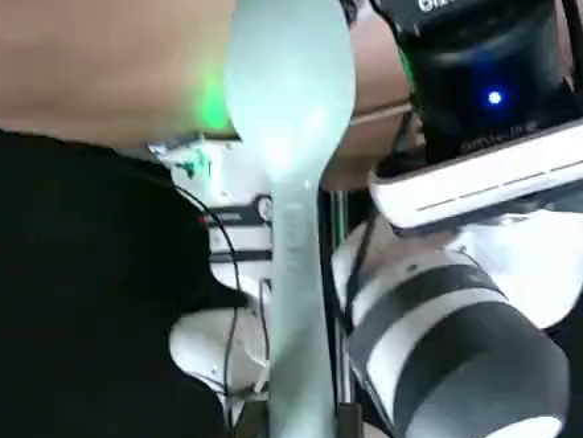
### Depth of the pale green plastic spoon @ [292, 109] from the viewer? Roughly is fine. Answer in a sentence.
The pale green plastic spoon @ [292, 109] sits about 0.16 meters away.

### What distance separates the surface at [58, 417] from the camera? Roughly is fine. Tell me briefly.
0.76 meters or so.

### Is the surface at [136, 154] further away from the camera than the surface at [390, 402]? Answer yes or no.
Yes.

### Which of these two is further from the camera: the surface at [381, 44], the surface at [272, 46]? Answer in a sentence.
The surface at [381, 44] is more distant.

### depth of the surface at [176, 379]
Roughly is fine. Answer in a sentence.
Its depth is about 0.92 meters.

